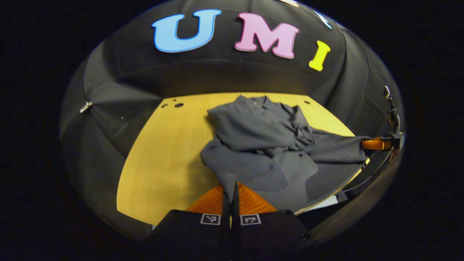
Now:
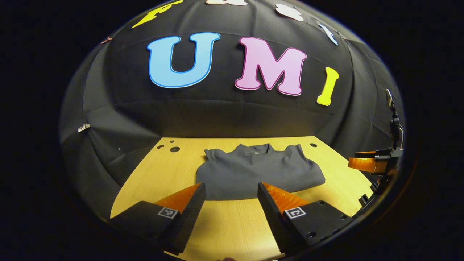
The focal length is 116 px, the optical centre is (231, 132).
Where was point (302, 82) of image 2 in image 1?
[294, 48]
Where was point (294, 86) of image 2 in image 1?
[287, 51]
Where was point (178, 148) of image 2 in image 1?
[182, 104]
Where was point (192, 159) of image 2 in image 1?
[198, 111]
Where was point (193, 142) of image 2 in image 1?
[195, 98]
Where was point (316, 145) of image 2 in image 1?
[309, 103]
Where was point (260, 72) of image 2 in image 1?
[256, 38]
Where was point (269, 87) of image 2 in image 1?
[265, 50]
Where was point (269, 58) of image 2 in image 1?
[265, 29]
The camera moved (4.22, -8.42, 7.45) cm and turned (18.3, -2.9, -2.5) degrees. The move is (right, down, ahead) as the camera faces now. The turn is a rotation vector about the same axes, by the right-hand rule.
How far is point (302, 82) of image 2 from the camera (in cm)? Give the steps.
Same point in image 1: (294, 48)
Lens distortion: too large to triangulate
Estimated depth: about 46.5 cm
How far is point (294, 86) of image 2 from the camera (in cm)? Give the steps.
Same point in image 1: (287, 51)
Lens distortion: too large to triangulate
Estimated depth: about 47.7 cm
